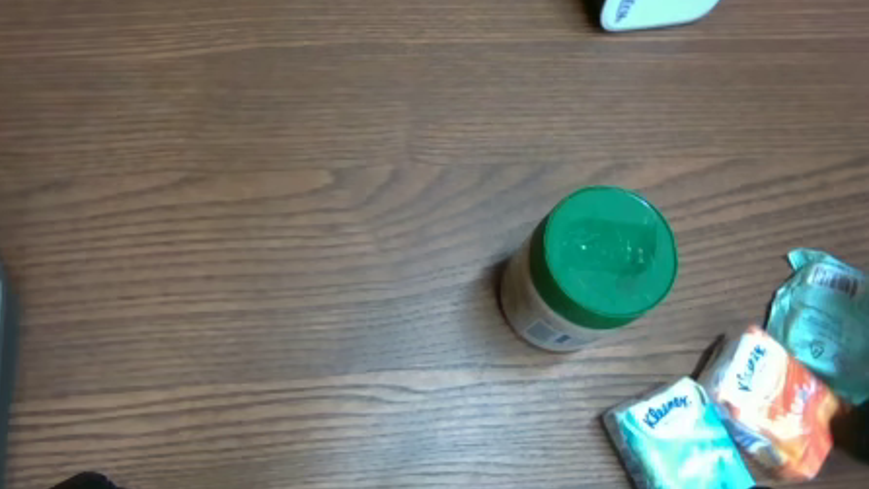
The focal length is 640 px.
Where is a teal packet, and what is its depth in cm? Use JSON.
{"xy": [669, 433], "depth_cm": 32.8}
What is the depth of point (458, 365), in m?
0.353
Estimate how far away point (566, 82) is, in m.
0.416
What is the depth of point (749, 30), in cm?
44.9
